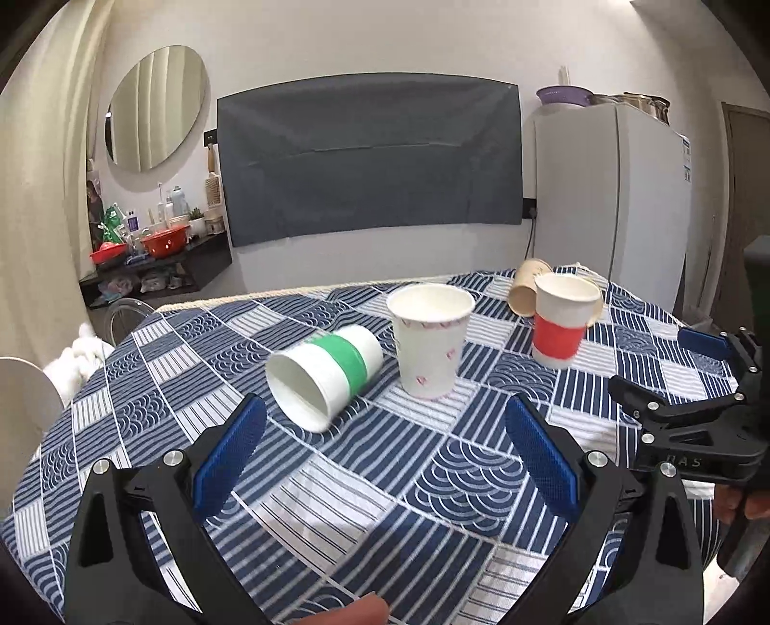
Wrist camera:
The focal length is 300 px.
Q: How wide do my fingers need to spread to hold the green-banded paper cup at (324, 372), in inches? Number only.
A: 2.5
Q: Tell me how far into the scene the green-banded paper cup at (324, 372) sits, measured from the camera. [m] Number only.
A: 0.212
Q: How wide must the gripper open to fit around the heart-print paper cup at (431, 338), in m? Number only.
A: 0.061
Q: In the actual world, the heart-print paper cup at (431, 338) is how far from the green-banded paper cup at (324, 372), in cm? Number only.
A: 8.6
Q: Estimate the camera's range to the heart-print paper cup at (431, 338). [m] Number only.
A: 0.228
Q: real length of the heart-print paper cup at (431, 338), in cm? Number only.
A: 10.6
